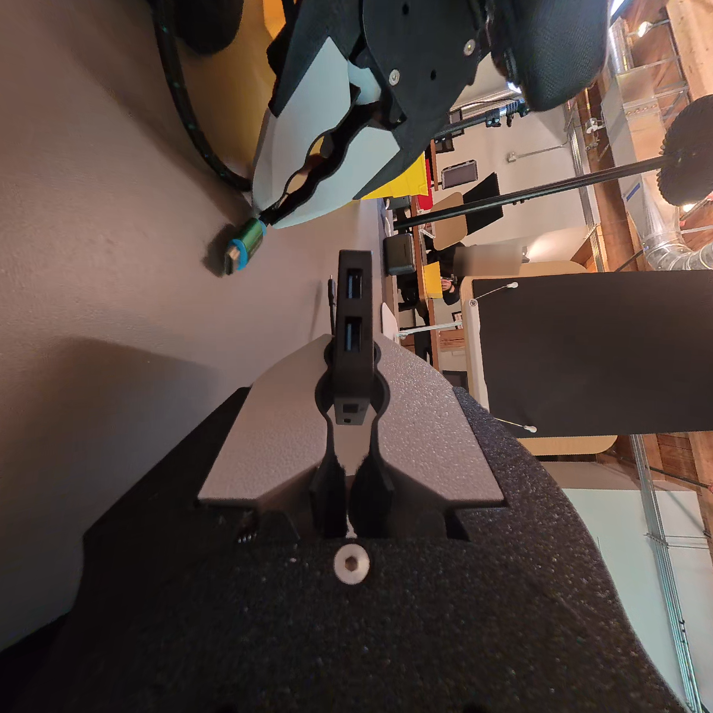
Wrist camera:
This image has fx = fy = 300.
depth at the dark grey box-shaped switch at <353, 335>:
0.104 metres.
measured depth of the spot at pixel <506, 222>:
4.761 metres.
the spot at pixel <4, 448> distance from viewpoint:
0.078 metres.
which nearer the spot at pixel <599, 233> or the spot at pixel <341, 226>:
The spot at pixel <341, 226>.
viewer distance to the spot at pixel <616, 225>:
4.213 metres.
